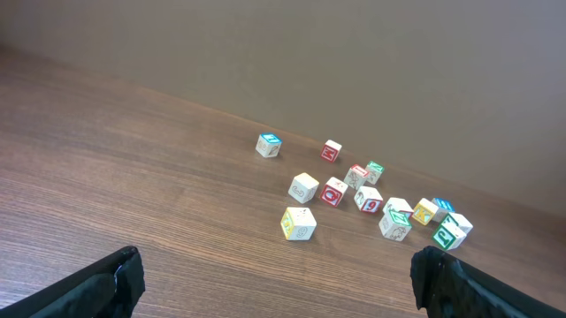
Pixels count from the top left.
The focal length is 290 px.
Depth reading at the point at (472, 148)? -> around 64.9 centimeters
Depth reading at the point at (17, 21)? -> around 53.4 centimeters
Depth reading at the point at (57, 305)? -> around 6.0 centimeters
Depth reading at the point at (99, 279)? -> around 7.3 centimeters
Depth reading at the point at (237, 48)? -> around 55.1 centimeters
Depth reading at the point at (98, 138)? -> around 40.0 centimeters
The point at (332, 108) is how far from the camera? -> around 60.6 centimeters
